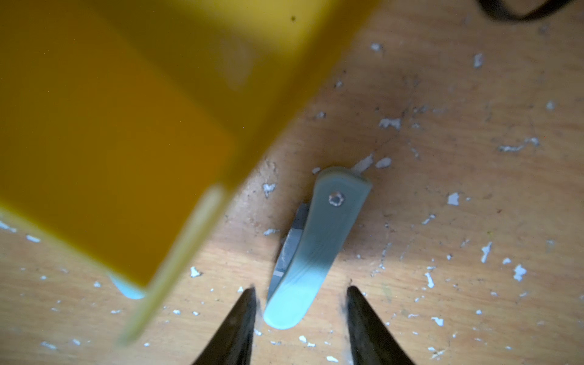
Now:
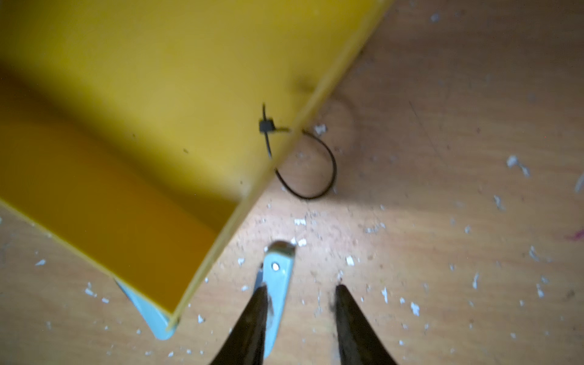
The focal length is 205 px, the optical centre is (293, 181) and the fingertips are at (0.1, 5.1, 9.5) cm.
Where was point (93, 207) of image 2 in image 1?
out of view
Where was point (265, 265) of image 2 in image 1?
[317, 197]
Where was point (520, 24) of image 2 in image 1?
out of view
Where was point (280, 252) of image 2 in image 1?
[347, 176]
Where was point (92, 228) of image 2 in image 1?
out of view
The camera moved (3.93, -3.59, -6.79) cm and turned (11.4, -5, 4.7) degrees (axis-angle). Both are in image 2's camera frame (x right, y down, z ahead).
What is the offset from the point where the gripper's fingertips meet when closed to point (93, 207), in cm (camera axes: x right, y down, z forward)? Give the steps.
In image 1: out of view, so can't triangulate
Depth by eye ≈ 11.5 cm
Right of the camera = (x − centre x) × depth / focal length = (93 − 293) × 11.5 / 205 = -11.2 cm
Down from the camera = (y − centre y) × depth / focal length = (207 − 181) × 11.5 / 205 = 1.5 cm
Offset = (right, down, depth) − fingertips = (-11.2, 1.5, 11.5) − (0.1, 5.1, 9.5) = (-11.3, -3.6, 2.0) cm
If I closed now, would that point be between the fingertips? no
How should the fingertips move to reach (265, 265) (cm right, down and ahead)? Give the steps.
In image 1: (317, 197)
Lens distortion: small
With the camera's turn undone = (317, 197) rotated by (-11.4, 5, -4.7) degrees = (340, 237)
Parallax in x = 340 − 265 = 75 px
Pixels from centre = 340 − 293 = 47 px
Depth = (focal length × move right − pixels from centre × move ahead) / parallax = (205 × 3.93 − 47 × (-6.79)) / 75 = (805.65 − (-319.13)) / 75 = 1124.78 / 75 = 15.0 cm
Right of the camera ≈ -2.0 cm
Down from the camera ≈ 5.7 cm
Offset = (right, down, depth) − fingertips = (-2.0, 5.7, 15.0) − (0.1, 5.1, 9.5) = (-2.1, 0.6, 5.5) cm
If I closed now, would that point be between the fingertips? no
